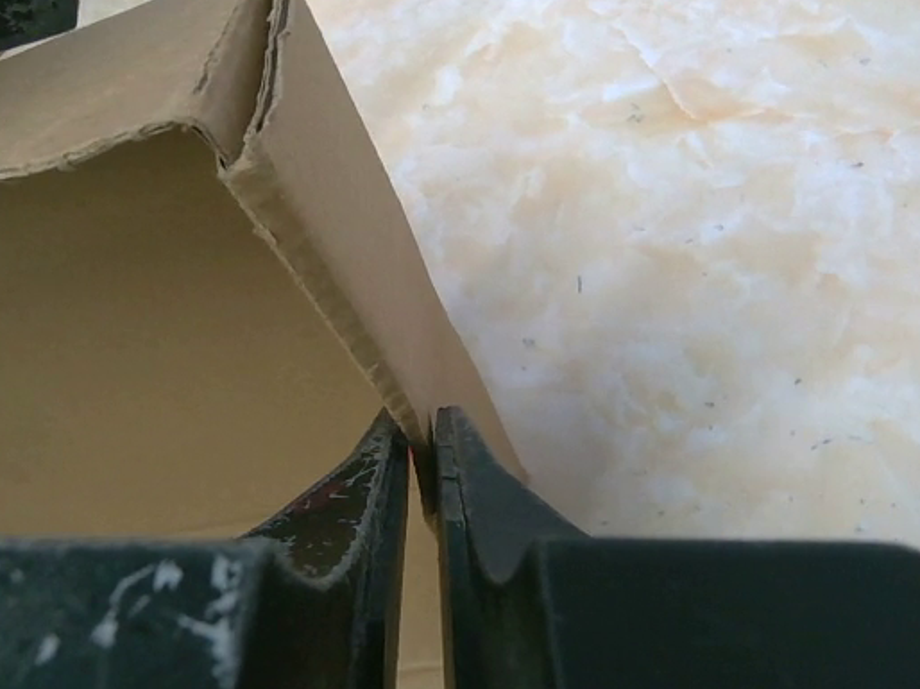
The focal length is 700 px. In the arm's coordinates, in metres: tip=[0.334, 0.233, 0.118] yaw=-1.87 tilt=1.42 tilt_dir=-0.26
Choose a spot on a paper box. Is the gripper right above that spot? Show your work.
Paper box: at (151, 296)
Spot straight below the gripper: (417, 431)
Error right in the picture ≈ -0.073 m
Error up in the picture ≈ 0.046 m
Picture right, in the arm's axes = (cos(yaw), sin(yaw)) = (cos(-1.87), sin(-1.87)) = (-0.295, -0.956)
Picture up, in the arm's axes = (-sin(yaw), cos(yaw)) = (0.956, -0.295)
Move = error right * picture right + error up * picture up = -0.073 * (-0.295, -0.956) + 0.046 * (0.956, -0.295) = (0.066, 0.056) m
New position = tip + move = (0.334, 0.233) + (0.066, 0.056) = (0.400, 0.289) m
Distance to move = sqrt(0.066^2 + 0.056^2) = 0.087 m
Lined up (within 0.02 m)? 0.087 >= 0.02, so no
